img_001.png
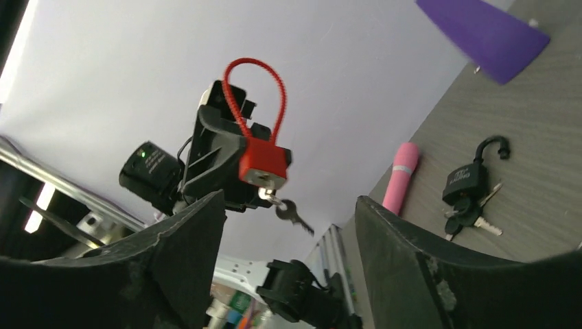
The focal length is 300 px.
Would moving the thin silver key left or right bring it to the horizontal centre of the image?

left

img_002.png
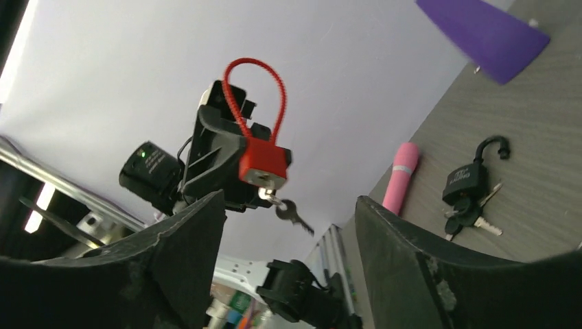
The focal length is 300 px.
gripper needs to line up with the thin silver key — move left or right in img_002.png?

right

